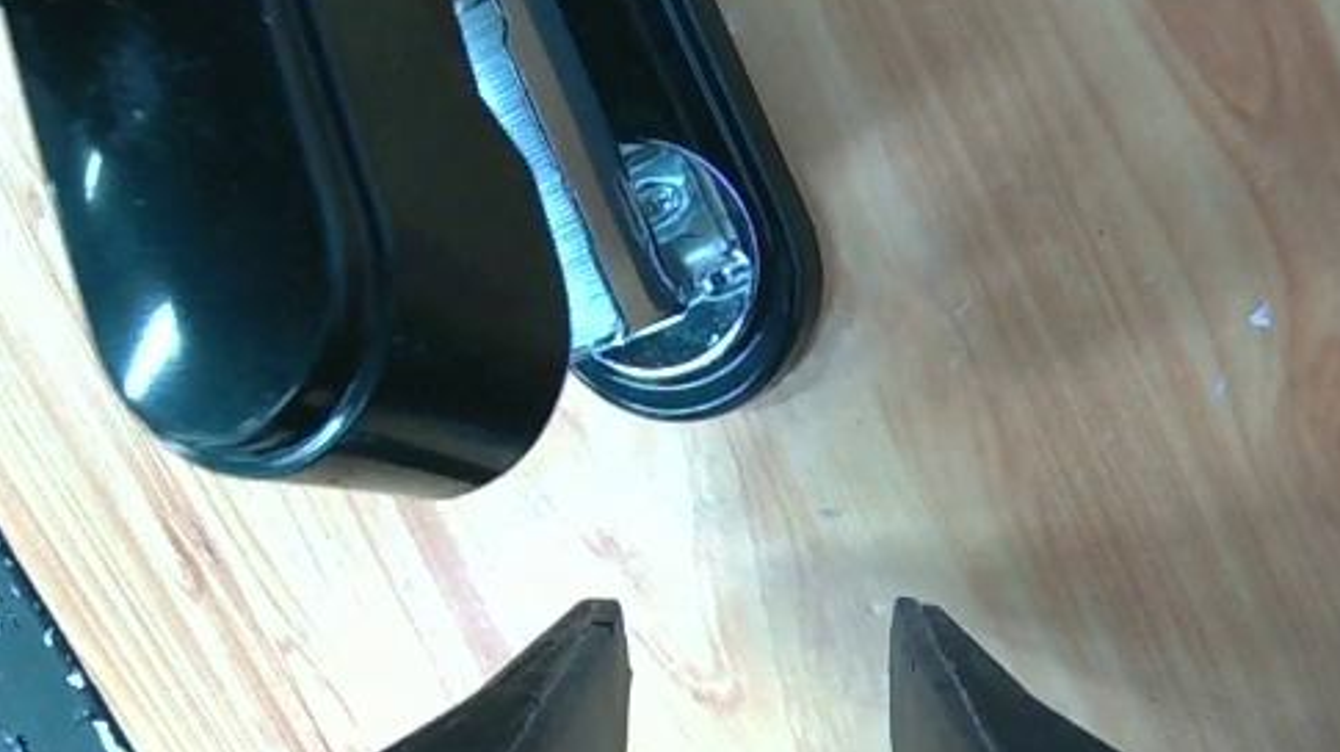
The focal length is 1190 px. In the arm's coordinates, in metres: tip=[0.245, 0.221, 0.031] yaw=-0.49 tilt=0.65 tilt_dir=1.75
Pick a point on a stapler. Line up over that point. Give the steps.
Stapler: pixel (421, 178)
Spot straight below the gripper: (779, 566)
Offset right in the image ≈ 0.006 m (as if seen from straight overhead; perspective puts the point's pixel left of the landing spot)
Offset up in the image ≈ 0.062 m
Image right, in the arm's axes = (cos(yaw), sin(yaw)) = (cos(-0.49), sin(-0.49)) = (0.882, -0.471)
Image up, in the arm's axes = (-sin(yaw), cos(yaw)) = (0.471, 0.882)
Move = offset right × image right + offset up × image up = 0.006 × (0.882, -0.471) + 0.062 × (0.471, 0.882) = (0.034, 0.052) m
Goal = tip + move = (0.245, 0.221) + (0.034, 0.052) = (0.279, 0.273) m
Length of the move = √(0.034² + 0.052²) = 0.062 m
Lined up before moving (within 0.02 m)? 0.062 ≥ 0.02, so no
